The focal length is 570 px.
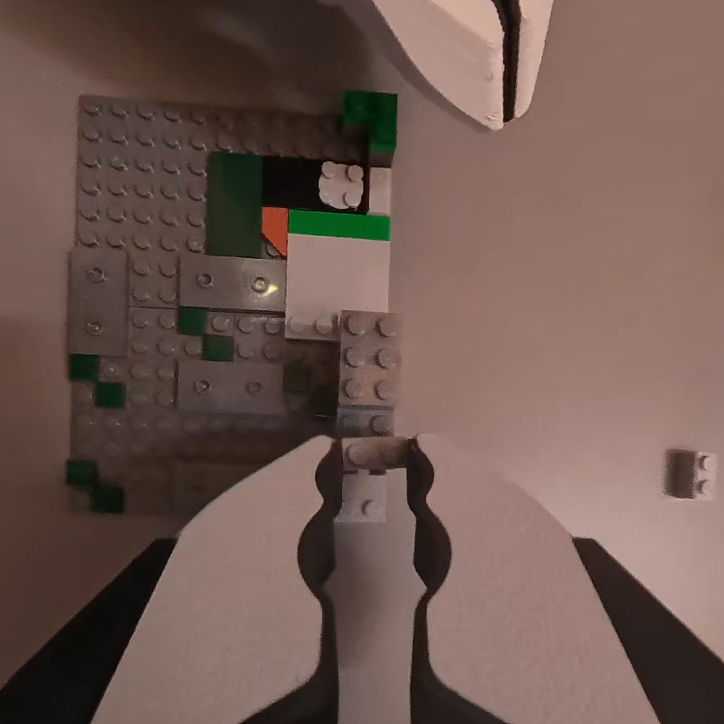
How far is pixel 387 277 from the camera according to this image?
0.628 feet

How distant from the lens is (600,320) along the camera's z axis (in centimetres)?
20.0

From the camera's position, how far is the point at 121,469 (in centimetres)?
17.6

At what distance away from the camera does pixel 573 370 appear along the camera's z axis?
7.71 inches

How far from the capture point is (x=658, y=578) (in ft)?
0.602

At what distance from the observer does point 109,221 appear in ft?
0.631

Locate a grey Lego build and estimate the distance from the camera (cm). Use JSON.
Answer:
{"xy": [150, 271], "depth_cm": 19.0}

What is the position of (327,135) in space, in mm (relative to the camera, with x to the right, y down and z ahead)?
(-11, -68, 201)

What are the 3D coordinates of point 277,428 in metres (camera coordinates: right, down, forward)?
(-0.027, 0.023, 0.180)

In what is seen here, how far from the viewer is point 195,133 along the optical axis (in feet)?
0.651

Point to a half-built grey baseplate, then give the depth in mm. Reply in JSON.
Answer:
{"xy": [135, 212], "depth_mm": 192}

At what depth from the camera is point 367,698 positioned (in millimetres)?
169
